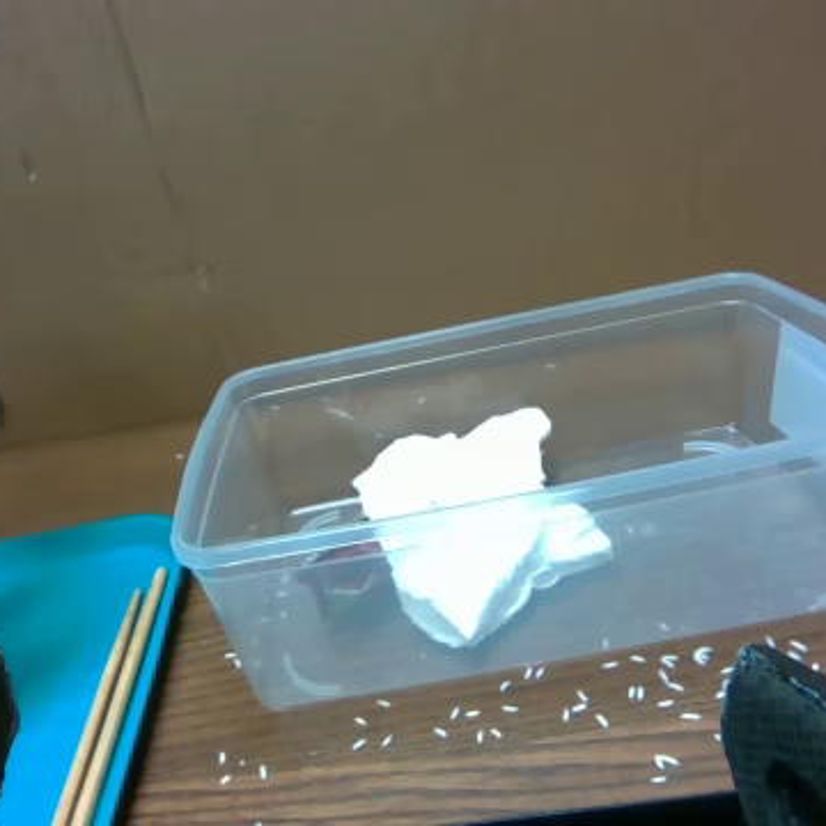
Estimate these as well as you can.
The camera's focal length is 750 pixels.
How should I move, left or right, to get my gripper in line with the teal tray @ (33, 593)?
left
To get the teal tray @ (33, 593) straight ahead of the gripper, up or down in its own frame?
down
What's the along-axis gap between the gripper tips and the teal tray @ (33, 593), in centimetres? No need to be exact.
30 cm
